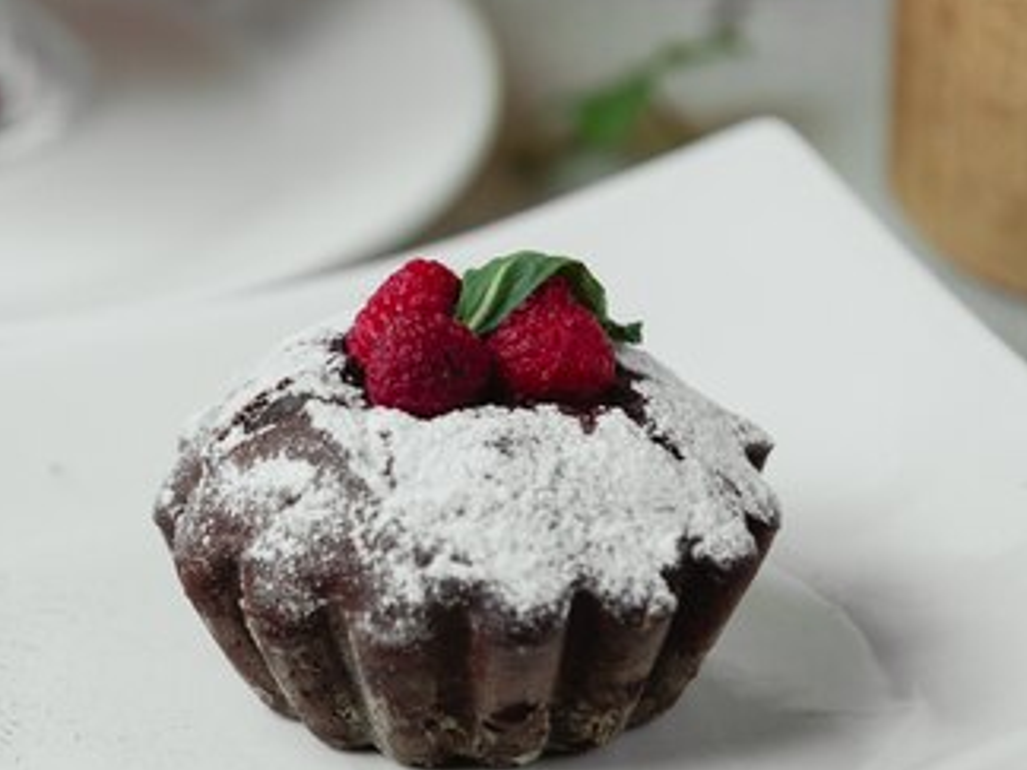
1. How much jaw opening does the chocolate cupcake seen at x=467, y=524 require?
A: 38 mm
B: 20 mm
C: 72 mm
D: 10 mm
C
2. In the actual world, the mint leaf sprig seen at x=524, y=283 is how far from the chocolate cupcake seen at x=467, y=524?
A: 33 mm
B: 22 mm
A
